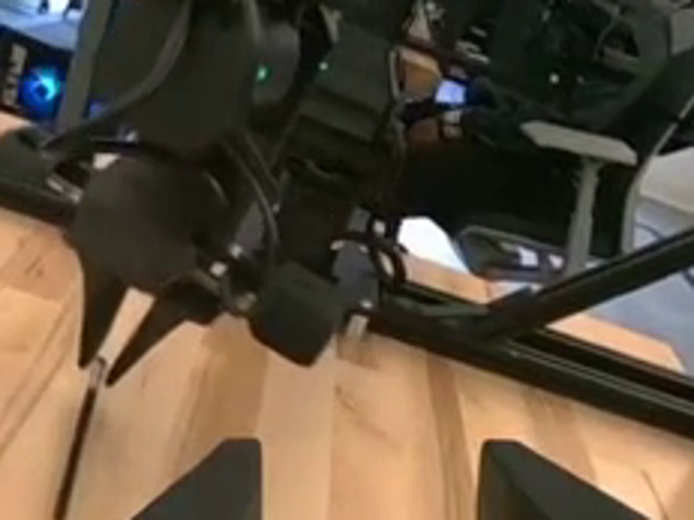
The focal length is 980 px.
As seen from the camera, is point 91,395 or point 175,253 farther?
point 91,395

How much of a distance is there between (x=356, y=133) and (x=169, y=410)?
0.721 ft

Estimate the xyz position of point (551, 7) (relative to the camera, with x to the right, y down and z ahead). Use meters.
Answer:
(0.405, -0.502, 2.008)

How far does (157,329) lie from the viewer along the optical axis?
470mm

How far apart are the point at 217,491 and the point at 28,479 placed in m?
0.372

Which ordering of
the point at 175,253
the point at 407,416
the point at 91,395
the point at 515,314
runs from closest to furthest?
the point at 175,253
the point at 91,395
the point at 407,416
the point at 515,314

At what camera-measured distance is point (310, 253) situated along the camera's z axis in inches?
26.48

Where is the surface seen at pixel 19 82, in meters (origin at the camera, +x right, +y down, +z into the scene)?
(-0.825, -0.444, 2.429)

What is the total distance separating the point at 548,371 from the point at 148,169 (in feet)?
1.333

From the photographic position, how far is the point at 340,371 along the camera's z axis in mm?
631

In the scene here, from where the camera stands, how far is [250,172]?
414 mm

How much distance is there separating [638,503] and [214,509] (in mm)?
577

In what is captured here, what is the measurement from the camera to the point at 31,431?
1.500ft

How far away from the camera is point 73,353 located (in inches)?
21.08

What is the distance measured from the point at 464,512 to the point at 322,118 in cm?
26.1

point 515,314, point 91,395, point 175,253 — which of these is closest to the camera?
point 175,253

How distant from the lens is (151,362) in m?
0.555

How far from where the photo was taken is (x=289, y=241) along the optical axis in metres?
0.676

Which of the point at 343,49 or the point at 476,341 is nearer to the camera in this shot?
the point at 343,49

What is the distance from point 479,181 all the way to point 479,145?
0.084 meters

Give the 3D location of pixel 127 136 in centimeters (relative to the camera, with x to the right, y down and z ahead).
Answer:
(-8.5, -4.7, 37.6)

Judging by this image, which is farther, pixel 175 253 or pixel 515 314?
pixel 515 314

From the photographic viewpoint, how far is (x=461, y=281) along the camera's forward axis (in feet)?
2.739
